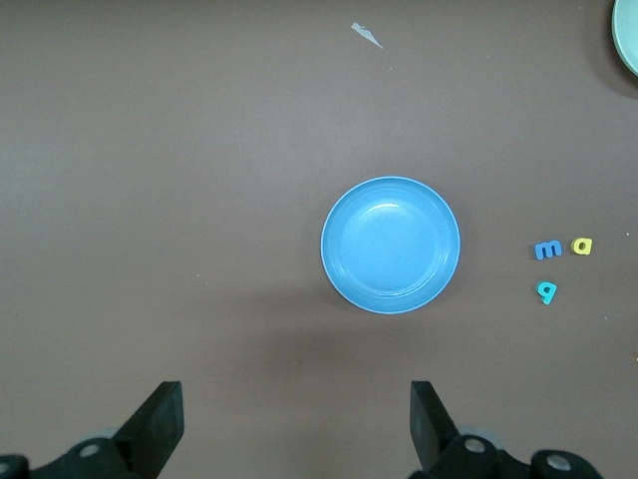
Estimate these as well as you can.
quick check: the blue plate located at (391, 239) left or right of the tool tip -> right
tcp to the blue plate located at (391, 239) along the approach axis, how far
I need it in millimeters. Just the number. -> 406
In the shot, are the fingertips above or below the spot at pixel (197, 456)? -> above
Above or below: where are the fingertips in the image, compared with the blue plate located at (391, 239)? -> below
